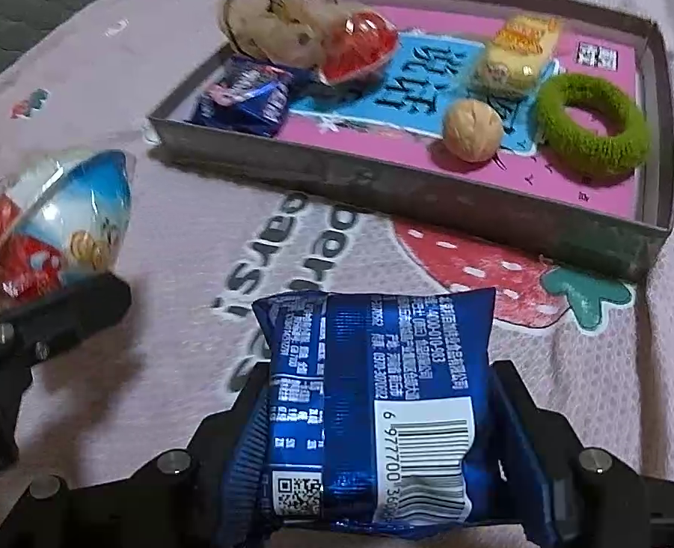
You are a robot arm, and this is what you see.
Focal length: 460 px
| lens-to-spot at pixel [667, 506] distance | 5.9 cm |
| the spot at pixel [258, 208] camera distance | 25.0 cm |
| range to the spot at pixel [353, 541] | 13.3 cm |
| the spot at pixel [312, 226] vs the spot at pixel [117, 475] nearer | the spot at pixel [117, 475] |
